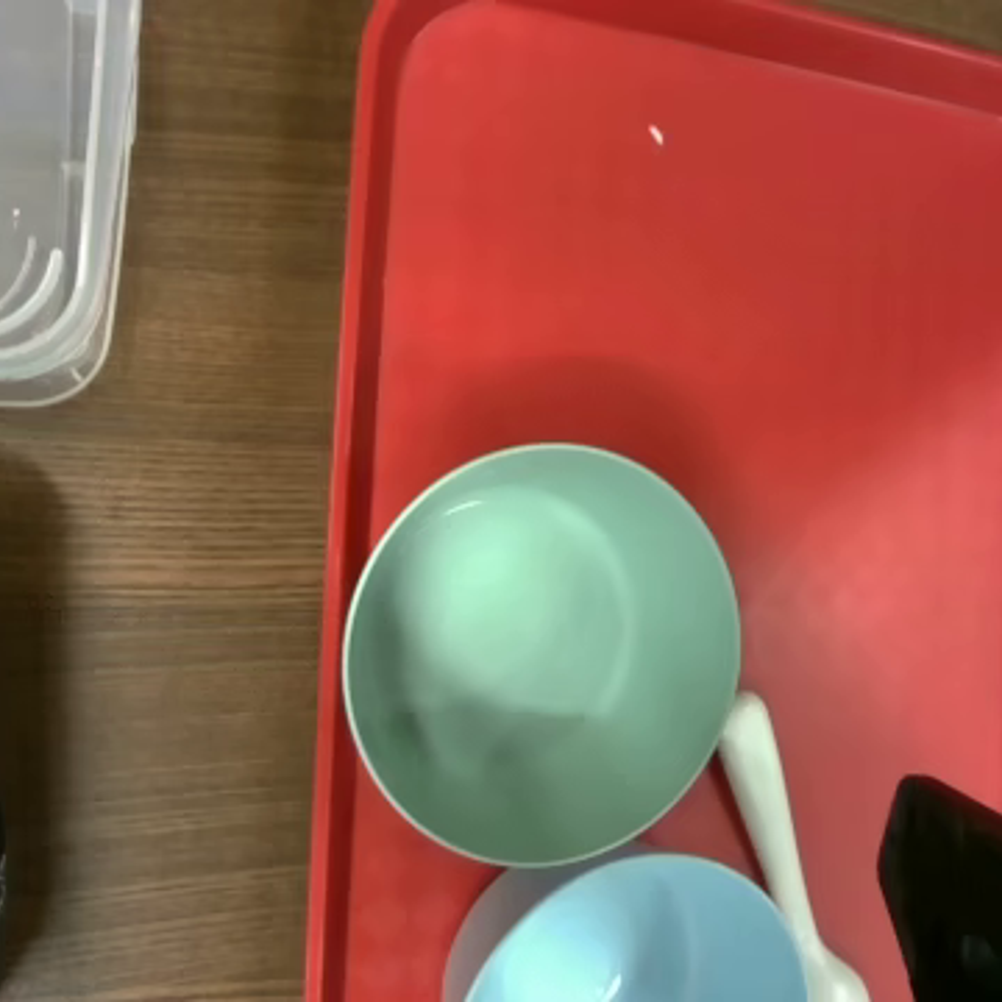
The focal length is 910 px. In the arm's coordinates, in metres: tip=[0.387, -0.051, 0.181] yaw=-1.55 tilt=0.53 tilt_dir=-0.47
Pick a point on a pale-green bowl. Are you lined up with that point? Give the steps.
Pale-green bowl: pixel (541, 666)
Going straight down, the gripper lands at: (284, 612)
Error right in the picture ≈ 0.083 m
Error up in the picture ≈ -0.019 m
Picture right, in the arm's axes = (cos(yaw), sin(yaw)) = (cos(-1.55), sin(-1.55)) = (0.021, -1.000)
Picture up, in the arm's axes = (-sin(yaw), cos(yaw)) = (1.000, 0.021)
Move = error right × picture right + error up × picture up = 0.083 × (0.021, -1.000) + (-0.019) × (1.000, 0.021) = (-0.017, -0.083) m
Target = tip + move = (0.387, -0.051) + (-0.017, -0.083) = (0.370, -0.134) m
Distance to move = √((-0.017)² + (-0.083)²) = 0.085 m
Lined up (within 0.02 m)? 0.085 ≥ 0.02, so no
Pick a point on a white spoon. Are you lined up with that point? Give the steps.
White spoon: pixel (750, 750)
Going straight down, the gripper lands at: (284, 612)
Error right in the picture ≈ 0.159 m
Error up in the picture ≈ -0.049 m
Picture right, in the arm's axes = (cos(yaw), sin(yaw)) = (cos(-1.55), sin(-1.55)) = (0.021, -1.000)
Picture up, in the arm's axes = (-sin(yaw), cos(yaw)) = (1.000, 0.021)
Move = error right × picture right + error up × picture up = 0.159 × (0.021, -1.000) + (-0.049) × (1.000, 0.021) = (-0.046, -0.160) m
Target = tip + move = (0.387, -0.051) + (-0.046, -0.160) = (0.341, -0.211) m
Distance to move = √((-0.046)² + (-0.160)²) = 0.166 m
Lined up (within 0.02 m)? 0.166 ≥ 0.02, so no
